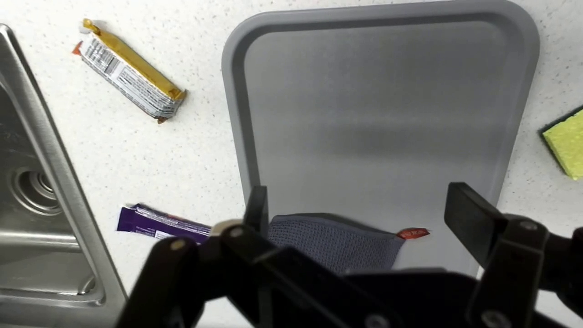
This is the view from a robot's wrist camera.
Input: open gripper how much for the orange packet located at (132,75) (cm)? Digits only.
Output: 4.3
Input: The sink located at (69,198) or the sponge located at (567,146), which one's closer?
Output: sponge
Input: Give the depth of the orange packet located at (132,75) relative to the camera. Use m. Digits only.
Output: 0.349
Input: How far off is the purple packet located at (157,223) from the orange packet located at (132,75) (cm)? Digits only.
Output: 21.1
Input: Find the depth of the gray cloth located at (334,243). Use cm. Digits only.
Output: 42.0
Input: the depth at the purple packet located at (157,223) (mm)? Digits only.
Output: 462
